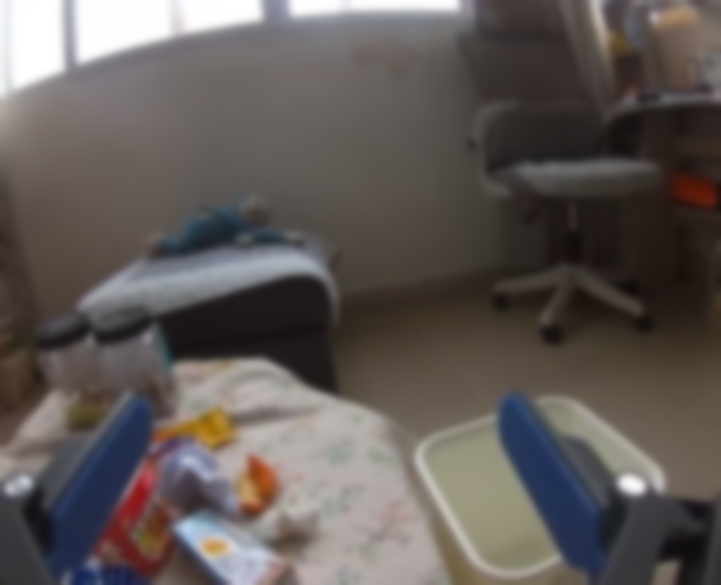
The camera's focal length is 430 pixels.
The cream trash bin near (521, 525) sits 47.7 cm from the camera.
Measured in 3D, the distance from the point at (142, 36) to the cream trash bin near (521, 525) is 169.0 cm.
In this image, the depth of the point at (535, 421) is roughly 9.7 cm.
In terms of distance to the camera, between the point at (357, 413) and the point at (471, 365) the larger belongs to the point at (471, 365).
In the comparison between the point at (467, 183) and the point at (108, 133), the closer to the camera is the point at (108, 133).
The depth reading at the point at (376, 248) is 152.1 cm.
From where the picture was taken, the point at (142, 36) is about 115.6 cm away.
